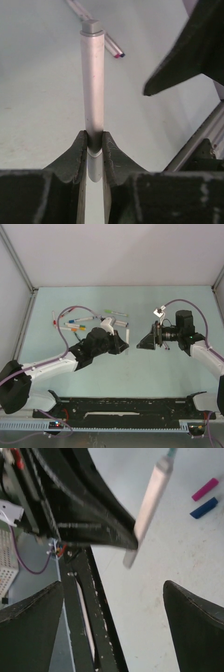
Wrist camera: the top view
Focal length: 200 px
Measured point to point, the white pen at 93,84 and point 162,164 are 14 inches apart.
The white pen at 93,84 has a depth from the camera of 5 inches.
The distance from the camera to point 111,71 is 14 inches.
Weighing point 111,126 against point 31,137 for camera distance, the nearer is point 31,137.
